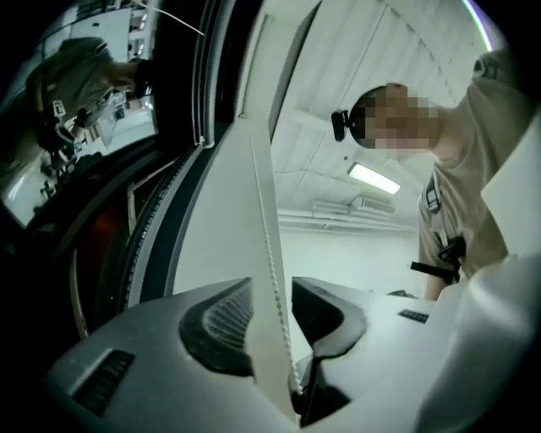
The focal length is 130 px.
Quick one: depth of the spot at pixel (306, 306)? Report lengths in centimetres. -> 7.6 centimetres
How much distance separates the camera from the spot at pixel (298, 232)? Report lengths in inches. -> 88.8 inches
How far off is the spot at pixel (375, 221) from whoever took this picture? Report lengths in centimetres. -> 233.3 centimetres
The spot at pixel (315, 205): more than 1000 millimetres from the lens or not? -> yes
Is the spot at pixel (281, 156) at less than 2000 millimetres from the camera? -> yes
